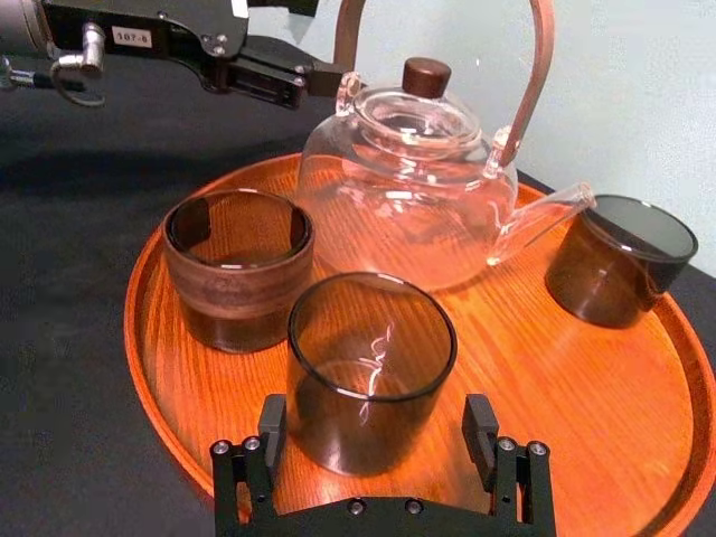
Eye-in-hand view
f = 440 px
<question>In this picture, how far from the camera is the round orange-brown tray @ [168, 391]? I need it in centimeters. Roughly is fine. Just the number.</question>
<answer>20</answer>
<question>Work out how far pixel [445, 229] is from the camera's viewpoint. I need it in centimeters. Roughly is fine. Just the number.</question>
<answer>25</answer>
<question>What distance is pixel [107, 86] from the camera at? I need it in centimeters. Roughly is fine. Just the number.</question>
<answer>48</answer>
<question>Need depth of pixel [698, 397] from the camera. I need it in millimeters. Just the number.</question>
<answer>233</answer>
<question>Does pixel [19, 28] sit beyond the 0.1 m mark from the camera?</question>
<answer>Yes.</answer>
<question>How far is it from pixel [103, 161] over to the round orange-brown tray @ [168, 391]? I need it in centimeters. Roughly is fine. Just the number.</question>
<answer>25</answer>
